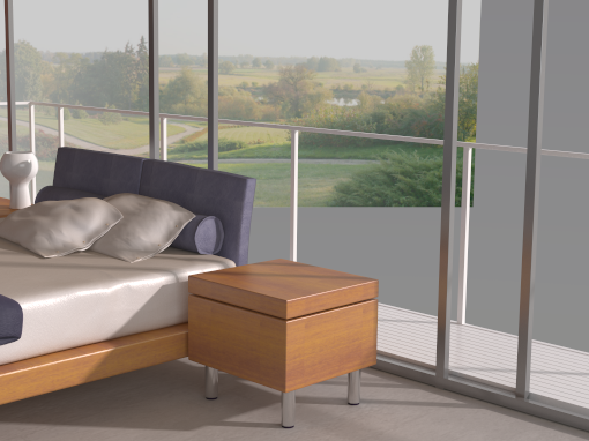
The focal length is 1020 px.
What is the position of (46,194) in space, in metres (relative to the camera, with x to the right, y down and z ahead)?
(-1.39, -0.15, 5.89)

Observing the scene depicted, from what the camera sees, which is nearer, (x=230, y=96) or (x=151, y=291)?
(x=151, y=291)

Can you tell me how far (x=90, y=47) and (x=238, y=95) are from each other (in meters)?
3.62

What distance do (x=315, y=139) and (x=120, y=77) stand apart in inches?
193

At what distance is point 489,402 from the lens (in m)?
4.60

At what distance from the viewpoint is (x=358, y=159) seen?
25483 mm

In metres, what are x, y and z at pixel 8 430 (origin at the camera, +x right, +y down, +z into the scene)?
(-1.16, 0.85, 4.28)

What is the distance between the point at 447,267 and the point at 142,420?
151 cm

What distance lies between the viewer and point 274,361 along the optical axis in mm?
4210

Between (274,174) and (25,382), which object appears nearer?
(25,382)

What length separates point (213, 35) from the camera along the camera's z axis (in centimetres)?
573

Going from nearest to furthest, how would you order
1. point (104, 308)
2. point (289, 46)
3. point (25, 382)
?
point (25, 382)
point (104, 308)
point (289, 46)

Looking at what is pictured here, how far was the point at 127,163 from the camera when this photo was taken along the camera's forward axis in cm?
565

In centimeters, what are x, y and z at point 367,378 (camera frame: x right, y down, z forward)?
(36, 76, 494)

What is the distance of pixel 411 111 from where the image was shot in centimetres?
2537

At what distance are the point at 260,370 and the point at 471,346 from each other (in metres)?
1.39

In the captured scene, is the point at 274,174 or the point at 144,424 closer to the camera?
the point at 144,424

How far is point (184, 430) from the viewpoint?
427 centimetres

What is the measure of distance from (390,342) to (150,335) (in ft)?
4.42

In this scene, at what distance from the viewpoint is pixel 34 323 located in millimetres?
4167

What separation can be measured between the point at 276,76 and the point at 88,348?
21.0 meters

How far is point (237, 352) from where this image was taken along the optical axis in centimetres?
437

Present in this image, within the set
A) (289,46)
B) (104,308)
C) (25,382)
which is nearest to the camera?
(25,382)
